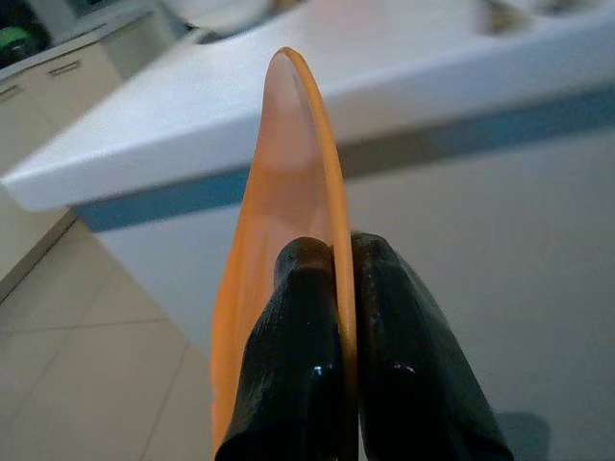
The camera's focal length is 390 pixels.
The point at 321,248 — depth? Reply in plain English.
Its depth is about 83 mm.
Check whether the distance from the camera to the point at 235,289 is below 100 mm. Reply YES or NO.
NO
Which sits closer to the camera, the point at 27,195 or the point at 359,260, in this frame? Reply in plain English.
It looks like the point at 359,260 is nearer.
